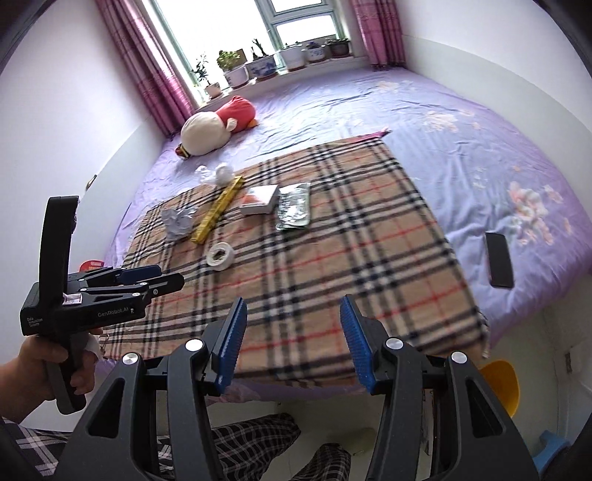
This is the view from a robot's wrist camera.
At the same range, which of the white tape roll or the plush toy would return more points to a depth camera?
Answer: the plush toy
Using the usual image convention with the origin at the top-left corner, which has a smaller row index: the white tape roll or the plush toy?
Answer: the plush toy
If both were the same real size, which would look smaller in the photo: the white tape roll or the plush toy?
Answer: the plush toy
If each had a box made to fit it snugly and you swapped their boxes, which would rattle around loosely, the white tape roll or the plush toy?
Answer: the white tape roll
If this photo were rotated 90 degrees counterclockwise, would the plush toy end up nearer the bottom or top?
Answer: bottom
If something moved straight from the lens to each object at the same pace, which trip, to the plush toy or the white tape roll, would be slower?
Answer: the plush toy
